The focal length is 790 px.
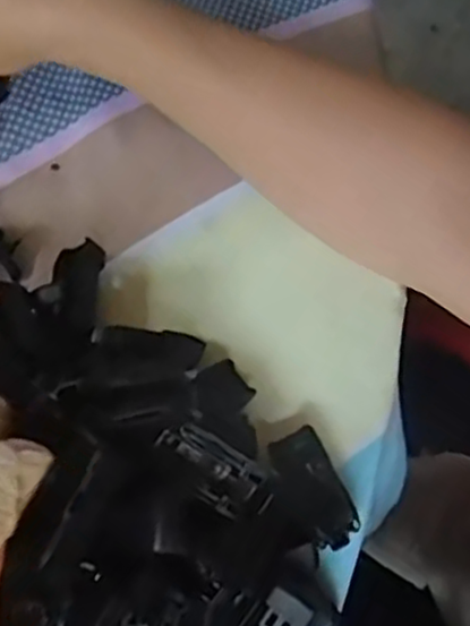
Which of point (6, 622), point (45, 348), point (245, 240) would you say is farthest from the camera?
point (245, 240)

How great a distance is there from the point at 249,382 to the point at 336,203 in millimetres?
89

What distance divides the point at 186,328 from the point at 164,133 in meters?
0.105

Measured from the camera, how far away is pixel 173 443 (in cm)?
29.6

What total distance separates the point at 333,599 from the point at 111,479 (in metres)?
0.103

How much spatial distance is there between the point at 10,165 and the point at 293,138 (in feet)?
0.503

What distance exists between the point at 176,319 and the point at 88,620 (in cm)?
13.4

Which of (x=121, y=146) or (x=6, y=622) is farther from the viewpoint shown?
(x=121, y=146)

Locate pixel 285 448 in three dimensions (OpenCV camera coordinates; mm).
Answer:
(22, 56, 331)

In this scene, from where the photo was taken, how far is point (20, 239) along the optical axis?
1.262 ft

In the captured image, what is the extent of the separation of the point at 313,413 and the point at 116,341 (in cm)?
9.0

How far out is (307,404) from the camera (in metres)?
0.351

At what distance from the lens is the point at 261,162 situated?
0.362 meters

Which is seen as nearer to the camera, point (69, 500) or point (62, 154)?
point (69, 500)

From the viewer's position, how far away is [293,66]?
0.340 meters

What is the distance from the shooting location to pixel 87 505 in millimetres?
271

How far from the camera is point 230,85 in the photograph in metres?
0.348

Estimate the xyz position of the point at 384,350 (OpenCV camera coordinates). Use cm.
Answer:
(6.9, 1.7, 36.0)

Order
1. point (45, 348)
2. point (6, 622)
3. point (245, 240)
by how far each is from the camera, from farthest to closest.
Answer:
point (245, 240)
point (45, 348)
point (6, 622)

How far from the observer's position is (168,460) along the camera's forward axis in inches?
11.51

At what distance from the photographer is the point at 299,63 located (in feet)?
1.115

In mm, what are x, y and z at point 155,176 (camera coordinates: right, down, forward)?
(-38, -67, 388)
